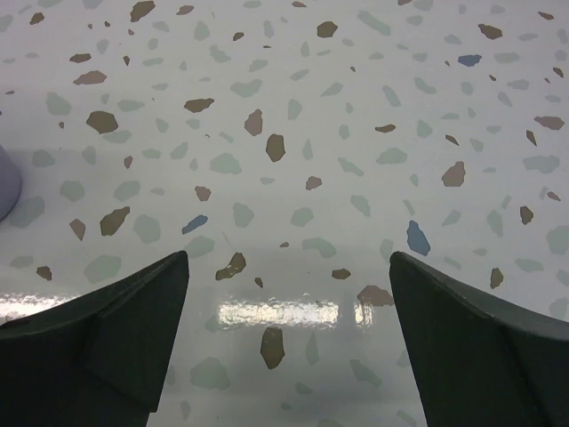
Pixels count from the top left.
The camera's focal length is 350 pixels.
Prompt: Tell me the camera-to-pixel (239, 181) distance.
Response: 8.4 in

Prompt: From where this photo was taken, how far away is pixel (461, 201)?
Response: 8.5 in

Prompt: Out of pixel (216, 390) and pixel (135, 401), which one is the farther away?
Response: pixel (216, 390)

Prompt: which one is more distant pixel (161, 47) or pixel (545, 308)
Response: pixel (161, 47)

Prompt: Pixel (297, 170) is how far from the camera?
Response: 8.6 in

